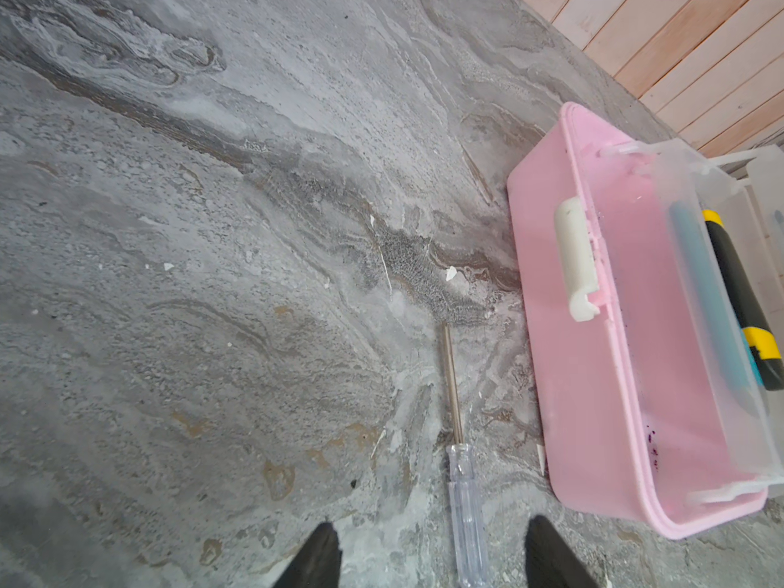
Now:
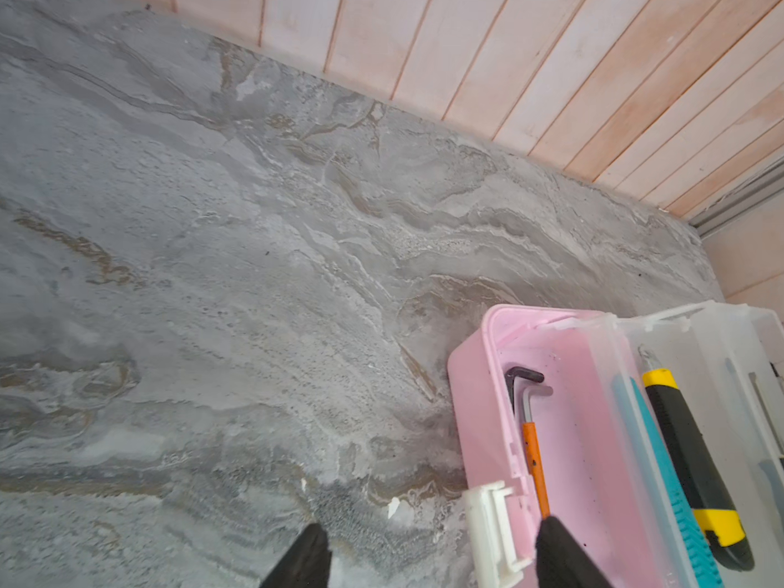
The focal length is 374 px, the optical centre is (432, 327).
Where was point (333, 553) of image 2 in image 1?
[396, 287]
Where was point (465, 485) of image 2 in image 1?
[516, 282]
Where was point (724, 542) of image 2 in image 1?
[764, 355]
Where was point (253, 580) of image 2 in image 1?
[324, 276]
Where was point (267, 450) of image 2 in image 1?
[340, 177]
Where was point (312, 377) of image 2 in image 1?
[383, 137]
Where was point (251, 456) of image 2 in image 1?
[326, 176]
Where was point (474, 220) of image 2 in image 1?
[533, 76]
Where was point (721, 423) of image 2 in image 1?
[764, 267]
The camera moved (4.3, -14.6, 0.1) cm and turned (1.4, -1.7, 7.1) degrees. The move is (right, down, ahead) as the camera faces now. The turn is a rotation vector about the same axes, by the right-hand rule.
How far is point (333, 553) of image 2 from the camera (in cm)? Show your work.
Match in image 1: (396, 287)
Lens distortion: small, but non-square pixels can throw off triangulation
Depth ≈ 23.1 cm
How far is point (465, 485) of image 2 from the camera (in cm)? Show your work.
Match in image 1: (516, 282)
Lens distortion: small, but non-square pixels can throw off triangulation
Depth ≈ 28.7 cm
